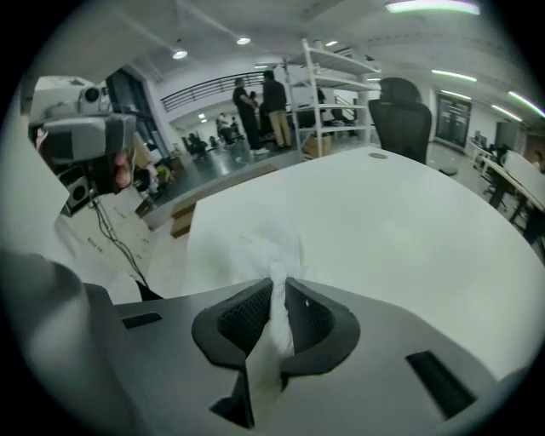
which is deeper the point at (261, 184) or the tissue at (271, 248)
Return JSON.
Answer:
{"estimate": "point at (261, 184)"}
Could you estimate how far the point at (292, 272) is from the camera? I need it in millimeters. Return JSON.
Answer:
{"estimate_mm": 121}
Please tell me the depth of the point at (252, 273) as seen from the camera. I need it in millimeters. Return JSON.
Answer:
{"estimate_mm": 122}
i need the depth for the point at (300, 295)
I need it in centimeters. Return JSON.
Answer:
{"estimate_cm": 8.5}
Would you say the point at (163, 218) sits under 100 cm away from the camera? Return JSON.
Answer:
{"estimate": false}
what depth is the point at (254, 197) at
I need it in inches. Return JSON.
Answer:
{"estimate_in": 9.5}
